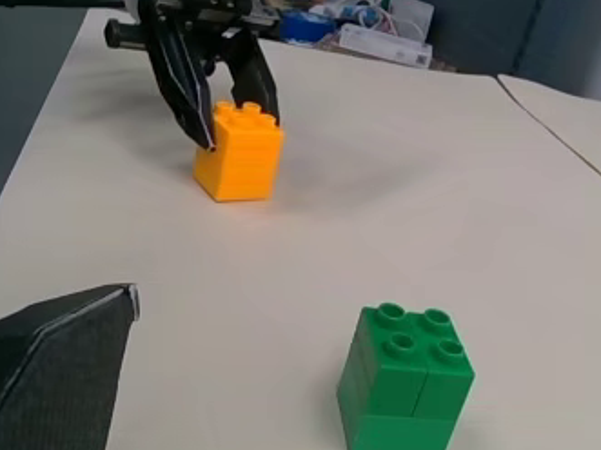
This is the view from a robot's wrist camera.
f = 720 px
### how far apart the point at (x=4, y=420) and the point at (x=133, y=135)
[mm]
354 millimeters

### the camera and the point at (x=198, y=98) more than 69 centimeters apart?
no

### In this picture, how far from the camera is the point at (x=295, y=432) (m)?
0.221 meters

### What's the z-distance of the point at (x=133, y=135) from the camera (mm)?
406 millimeters

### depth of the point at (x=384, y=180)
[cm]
42.1 centimeters

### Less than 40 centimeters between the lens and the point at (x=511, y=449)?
yes

